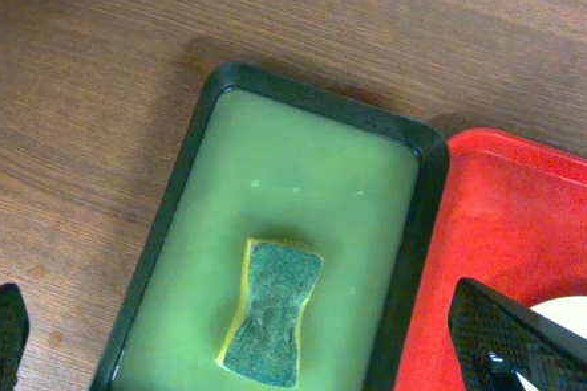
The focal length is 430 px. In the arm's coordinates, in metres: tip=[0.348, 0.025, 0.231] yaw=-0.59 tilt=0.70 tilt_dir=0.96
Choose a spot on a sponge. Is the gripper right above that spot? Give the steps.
Sponge: pixel (259, 353)
Where the gripper would land: (231, 274)
Offset right in the image ≈ 0.020 m
Offset up in the image ≈ -0.051 m
Image right, in the arm's axes = (cos(yaw), sin(yaw)) = (cos(-0.59), sin(-0.59)) = (0.831, -0.556)
Image up, in the arm's axes = (-sin(yaw), cos(yaw)) = (0.556, 0.831)
Move = offset right × image right + offset up × image up = 0.020 × (0.831, -0.556) + (-0.051) × (0.556, 0.831) = (-0.012, -0.054) m
New position = tip + move = (0.348, 0.025) + (-0.012, -0.054) = (0.336, -0.029) m
Length of the move = √((-0.012)² + (-0.054)²) = 0.055 m
Lined up (within 0.02 m)? 0.055 ≥ 0.02, so no
